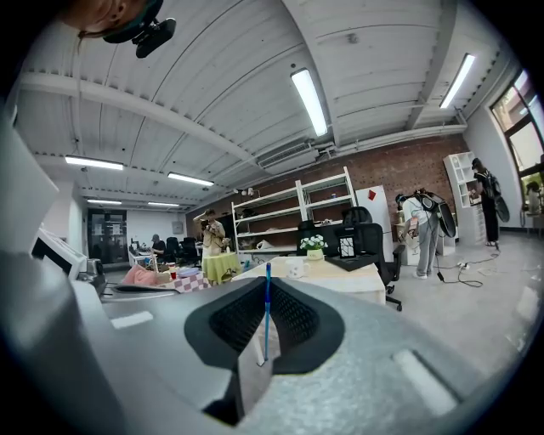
Of pixel column 363, row 293 and pixel column 229, row 256, which lies nearer to the camera? -> pixel column 363, row 293
From where this photo was taken, how far away is pixel column 223, row 237 in meters? -> approximately 2.57 m
Find the depth of pixel column 372, row 214. Answer in meters. -> approximately 1.93 m
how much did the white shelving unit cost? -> Can't tell from a photo
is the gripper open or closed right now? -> Looks closed on a thin blue item
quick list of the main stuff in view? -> Gripper, tables, office chairs, shelves, potted plant, people, ceiling lights
Can you tell how far the spot at column 294, row 268 is from the camera in meters? -> approximately 0.64 m
